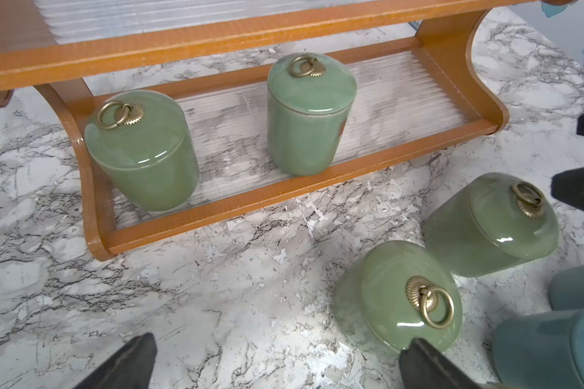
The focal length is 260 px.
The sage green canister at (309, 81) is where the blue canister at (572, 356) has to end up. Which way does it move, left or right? left
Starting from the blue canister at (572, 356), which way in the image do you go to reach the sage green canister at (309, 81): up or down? up
